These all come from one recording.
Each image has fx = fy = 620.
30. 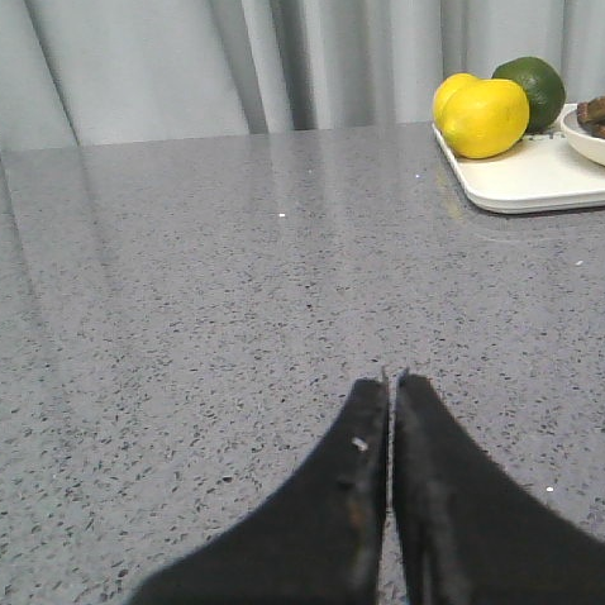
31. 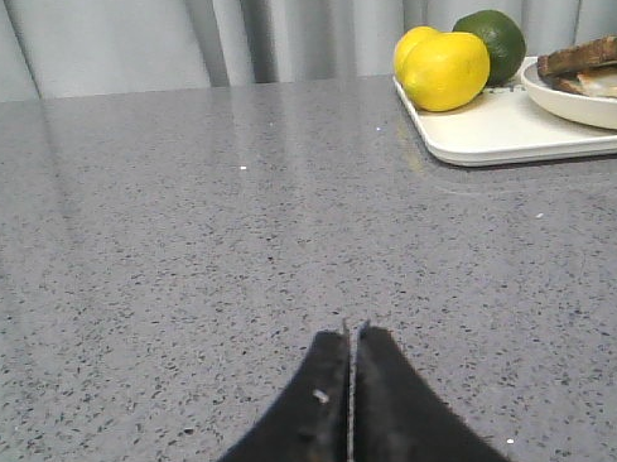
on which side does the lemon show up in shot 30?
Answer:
Right
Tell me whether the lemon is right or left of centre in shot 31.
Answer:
Right
